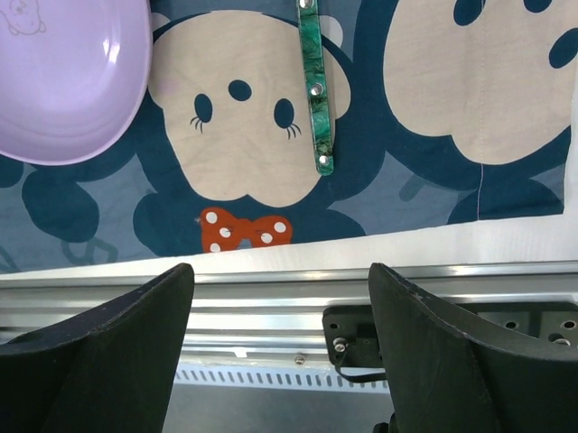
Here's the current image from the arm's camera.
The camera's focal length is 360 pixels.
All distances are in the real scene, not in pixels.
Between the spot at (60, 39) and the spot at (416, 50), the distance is twenty-two centimetres.
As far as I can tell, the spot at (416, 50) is twenty centimetres from the camera.
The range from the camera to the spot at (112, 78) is twenty-three centimetres.
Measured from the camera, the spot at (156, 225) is thirty centimetres away.
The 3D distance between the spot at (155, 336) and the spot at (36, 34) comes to twenty-three centimetres.
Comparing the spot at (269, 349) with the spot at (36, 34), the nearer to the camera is the spot at (36, 34).
